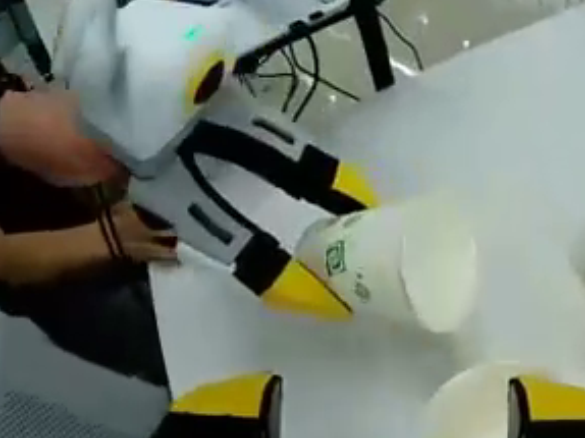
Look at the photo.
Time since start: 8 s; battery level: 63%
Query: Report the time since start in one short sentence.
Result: The time since start is 8 s.
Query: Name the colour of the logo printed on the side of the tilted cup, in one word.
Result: Green
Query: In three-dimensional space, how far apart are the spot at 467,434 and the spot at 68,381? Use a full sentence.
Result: Measured in 3D, the distance from the spot at 467,434 to the spot at 68,381 is 287 millimetres.
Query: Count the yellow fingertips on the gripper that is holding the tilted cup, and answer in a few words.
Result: Two yellow fingertips
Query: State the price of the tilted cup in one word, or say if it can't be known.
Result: Unknown
